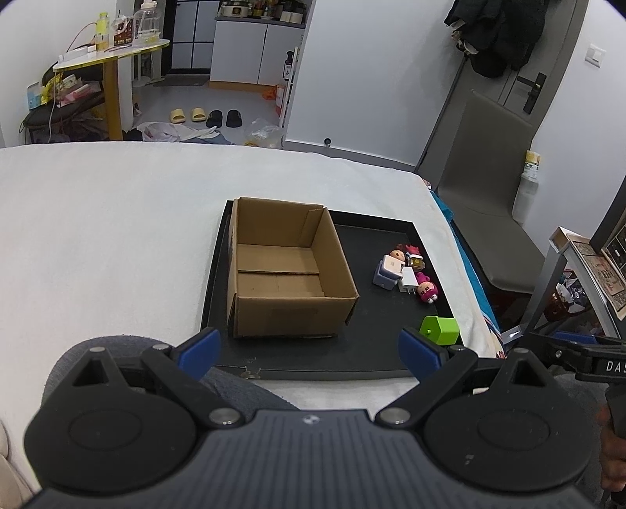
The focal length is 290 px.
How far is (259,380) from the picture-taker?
361 millimetres

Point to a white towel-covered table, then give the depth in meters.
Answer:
[117,235], 0.466 meters

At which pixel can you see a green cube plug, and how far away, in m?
(440,330), 0.414 m

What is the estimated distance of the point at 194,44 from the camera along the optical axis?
2.201 m

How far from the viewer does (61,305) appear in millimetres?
346

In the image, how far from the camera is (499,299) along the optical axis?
2.204 feet

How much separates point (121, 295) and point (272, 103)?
2237mm

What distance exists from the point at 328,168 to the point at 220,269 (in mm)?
444

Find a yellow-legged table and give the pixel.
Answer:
(109, 58)

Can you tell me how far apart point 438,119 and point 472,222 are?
3.492ft

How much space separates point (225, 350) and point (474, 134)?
955mm

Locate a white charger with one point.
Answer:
[409,279]

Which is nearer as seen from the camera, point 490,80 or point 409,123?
point 490,80

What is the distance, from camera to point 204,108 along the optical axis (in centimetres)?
189.9

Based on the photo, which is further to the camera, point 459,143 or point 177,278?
point 459,143

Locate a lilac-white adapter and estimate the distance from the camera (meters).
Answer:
[387, 270], 0.489 meters

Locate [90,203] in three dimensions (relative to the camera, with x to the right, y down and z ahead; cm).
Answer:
(-48.3, -13.2, 50.6)

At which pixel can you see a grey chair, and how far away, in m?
[489, 176], 0.885 m

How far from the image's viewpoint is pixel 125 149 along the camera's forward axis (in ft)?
2.171

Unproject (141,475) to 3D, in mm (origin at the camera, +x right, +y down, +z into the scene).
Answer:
(-31, 39, 37)

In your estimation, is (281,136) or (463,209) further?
(281,136)

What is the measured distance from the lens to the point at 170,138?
1417 millimetres

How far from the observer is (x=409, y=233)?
0.631m
